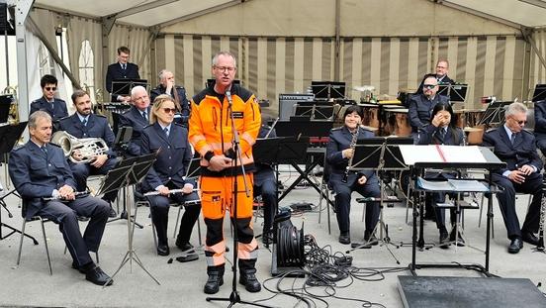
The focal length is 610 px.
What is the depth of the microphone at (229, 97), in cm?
400.8
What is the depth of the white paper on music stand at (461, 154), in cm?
490.2
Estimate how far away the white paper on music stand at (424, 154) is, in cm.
489.1
